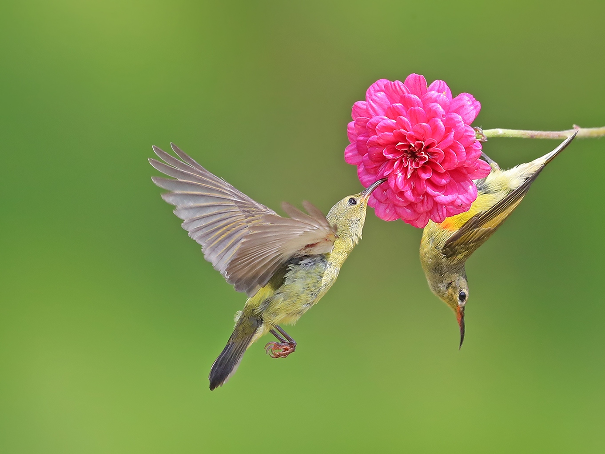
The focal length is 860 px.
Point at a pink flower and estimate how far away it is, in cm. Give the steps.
Position in the image: (416, 149)
Endpoints: (386, 79), (445, 217)
Size in pixels = √((445 − 386)² + (217 − 79)²) = 150 px
Actual size ≈ 5.0 cm
Distance = focal length × actual size / size in pixels = 860 × 5.0 / 150 = 28.7 cm
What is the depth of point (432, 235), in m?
0.39
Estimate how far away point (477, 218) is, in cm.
36.9
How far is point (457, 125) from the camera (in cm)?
28.6
